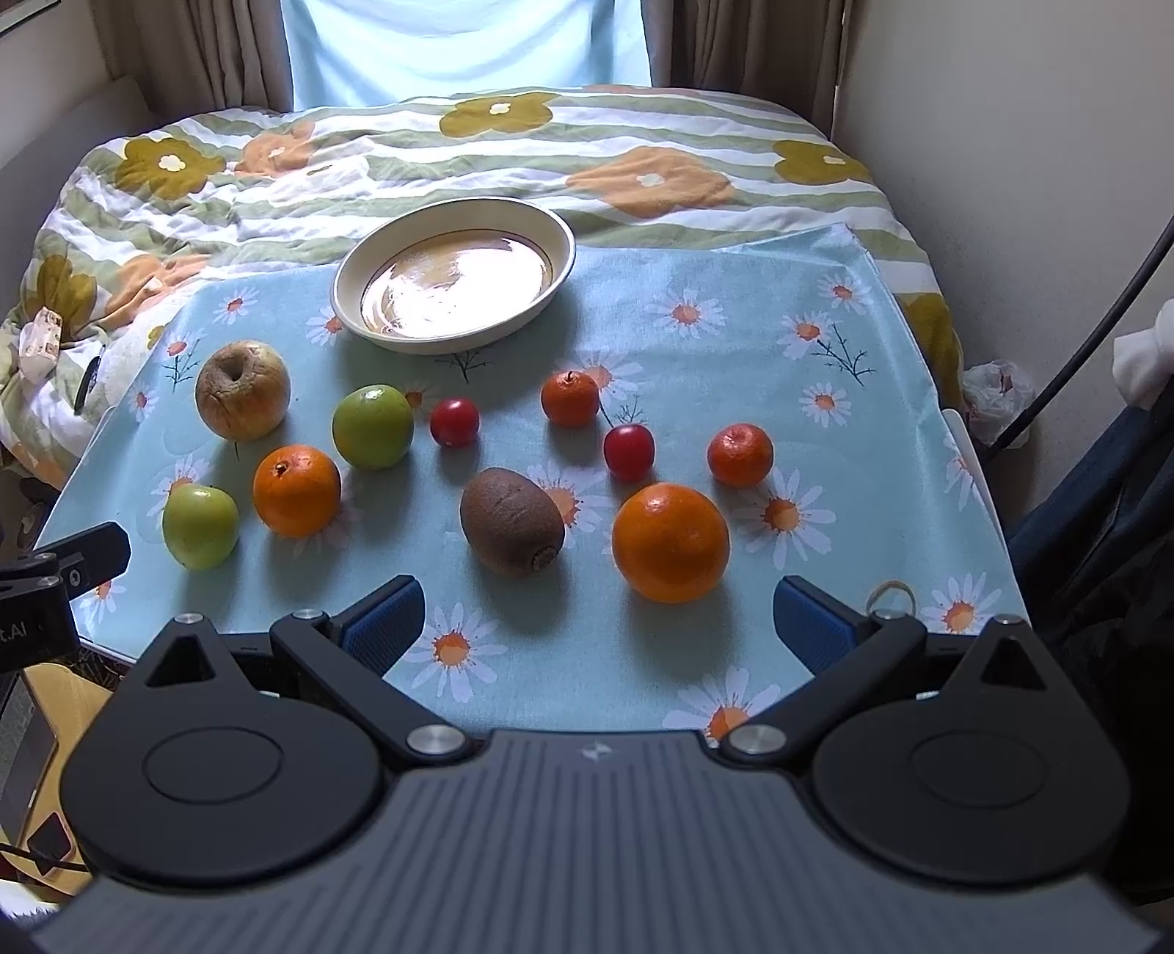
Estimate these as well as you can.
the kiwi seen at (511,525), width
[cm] It's about 6.3 cm across.
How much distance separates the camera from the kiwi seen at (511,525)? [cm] It's roughly 27.8 cm from the lens.
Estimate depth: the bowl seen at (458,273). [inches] Depth: 17.6 in.
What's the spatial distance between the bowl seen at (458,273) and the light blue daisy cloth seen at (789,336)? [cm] About 28.0 cm.
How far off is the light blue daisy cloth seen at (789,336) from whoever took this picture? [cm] Around 40.8 cm.
